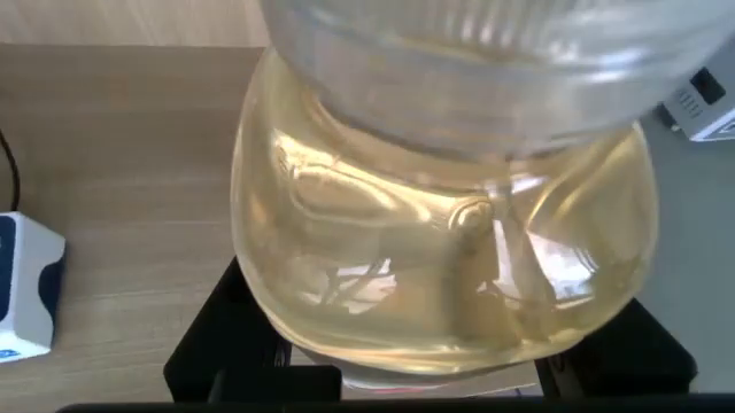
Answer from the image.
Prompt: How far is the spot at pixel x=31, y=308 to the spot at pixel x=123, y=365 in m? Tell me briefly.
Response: About 0.084 m.

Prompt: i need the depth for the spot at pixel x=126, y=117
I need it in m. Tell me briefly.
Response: Roughly 0.445 m from the viewpoint.

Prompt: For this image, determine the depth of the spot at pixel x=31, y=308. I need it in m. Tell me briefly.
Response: I'd say 0.294 m.

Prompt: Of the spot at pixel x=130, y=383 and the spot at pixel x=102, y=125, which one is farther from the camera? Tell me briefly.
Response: I think the spot at pixel x=102, y=125.

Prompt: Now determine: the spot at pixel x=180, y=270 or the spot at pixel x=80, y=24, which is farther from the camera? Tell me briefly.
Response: The spot at pixel x=80, y=24 is the more distant one.

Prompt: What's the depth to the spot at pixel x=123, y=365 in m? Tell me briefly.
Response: 0.316 m from the camera.

